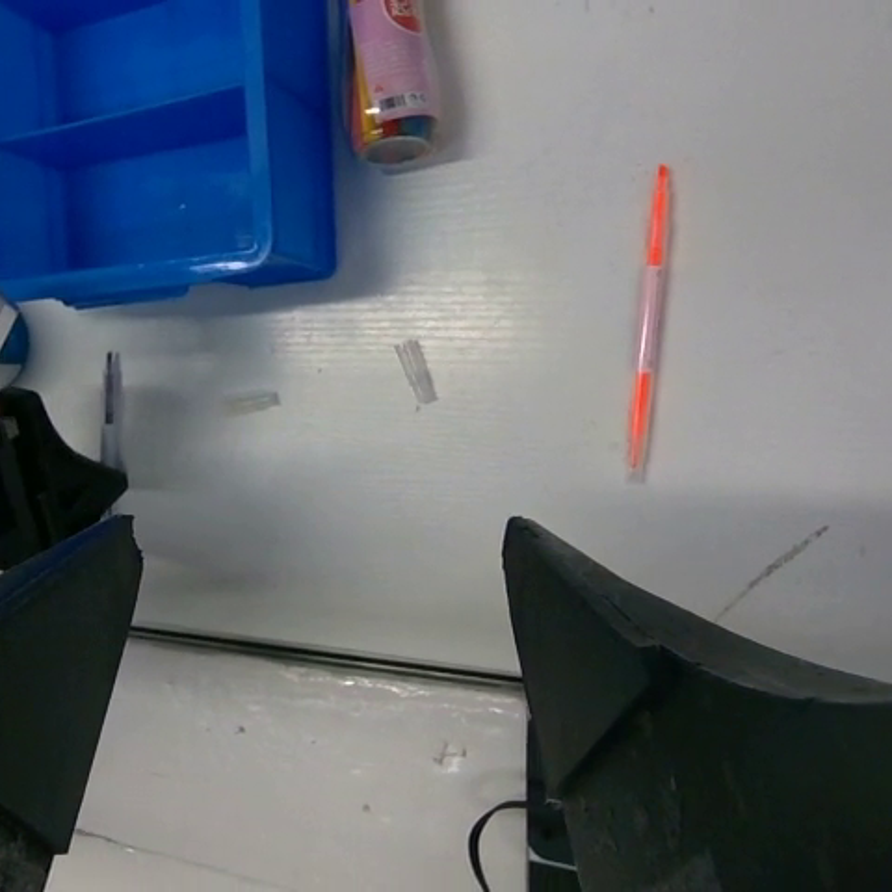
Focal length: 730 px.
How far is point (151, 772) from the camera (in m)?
0.471
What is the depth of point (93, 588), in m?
0.124
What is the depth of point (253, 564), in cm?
43.2
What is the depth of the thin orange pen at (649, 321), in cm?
33.5
